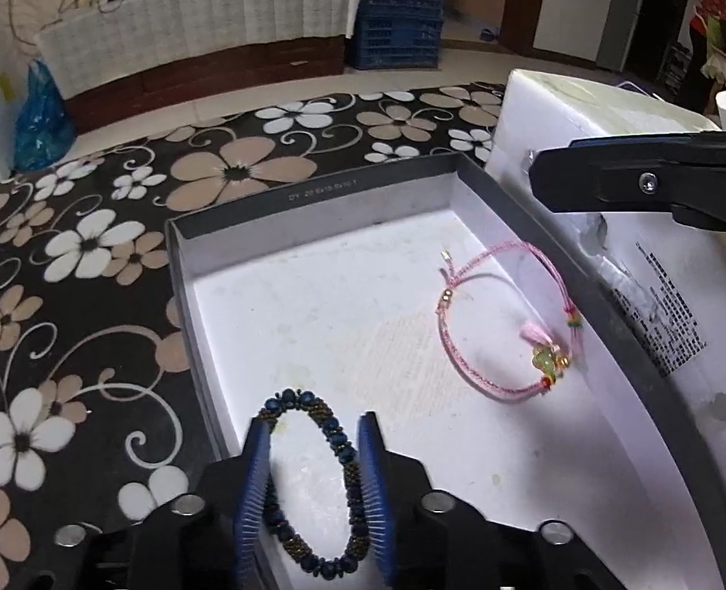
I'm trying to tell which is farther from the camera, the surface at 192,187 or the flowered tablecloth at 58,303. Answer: the surface at 192,187
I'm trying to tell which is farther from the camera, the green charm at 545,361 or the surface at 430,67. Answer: the surface at 430,67
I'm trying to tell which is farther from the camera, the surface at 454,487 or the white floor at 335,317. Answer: the white floor at 335,317
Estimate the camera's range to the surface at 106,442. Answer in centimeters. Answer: 13.7 centimeters
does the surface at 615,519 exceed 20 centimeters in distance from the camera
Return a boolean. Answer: false
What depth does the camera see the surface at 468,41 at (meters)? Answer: 2.163 meters
